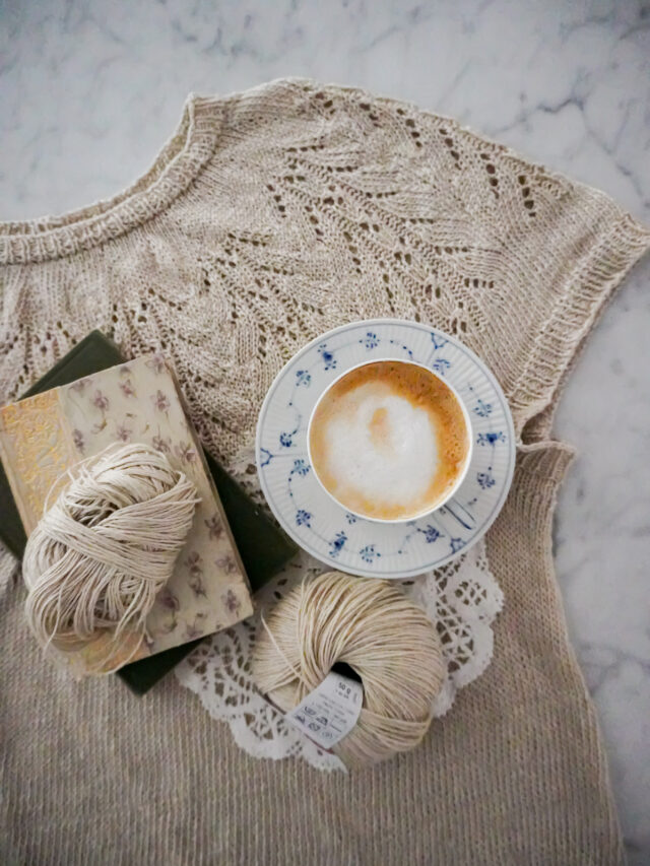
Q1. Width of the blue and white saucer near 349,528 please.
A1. Somewhere near 0.144 m.

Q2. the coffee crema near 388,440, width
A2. 0.085 m, roughly.

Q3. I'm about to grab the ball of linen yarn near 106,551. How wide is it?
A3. About 0.074 m, judging by the image.

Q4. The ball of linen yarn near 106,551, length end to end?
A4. About 0.117 m, I think.

